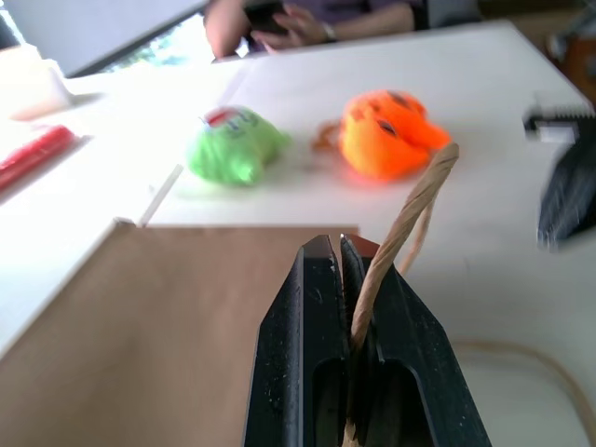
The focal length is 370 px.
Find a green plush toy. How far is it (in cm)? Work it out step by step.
Position in the image: (230, 153)
Opposite edges: (212, 179), (257, 114)
Apparent size = √((257 - 212)² + (179 - 114)²) = 79 px
True size ≈ 7.1 cm
Distance from the camera = focal length · true size / apparent size = 370 · 7.1 / 79 = 33.3 cm
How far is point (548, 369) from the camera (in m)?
0.17
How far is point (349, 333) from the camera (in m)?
0.06
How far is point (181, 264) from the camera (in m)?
0.26
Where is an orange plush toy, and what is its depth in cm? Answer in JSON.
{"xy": [387, 140], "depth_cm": 28.2}
